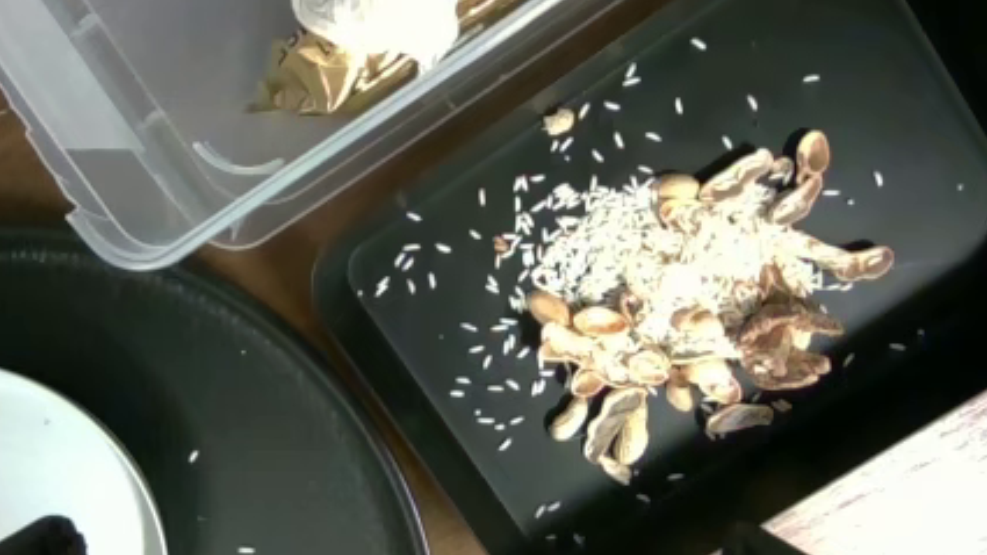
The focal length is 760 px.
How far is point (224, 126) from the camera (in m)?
0.32
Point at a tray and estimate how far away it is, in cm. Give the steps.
Location: (941, 98)
Edges: (608, 46), (856, 464)
Size in pixels = √((856 - 608)² + (464 - 46)²) = 486 px
True size ≈ 19.5 cm
Distance = focal length × true size / size in pixels = 760 × 19.5 / 486 = 30.5 cm
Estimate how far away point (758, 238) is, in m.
0.31
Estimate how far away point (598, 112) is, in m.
0.31
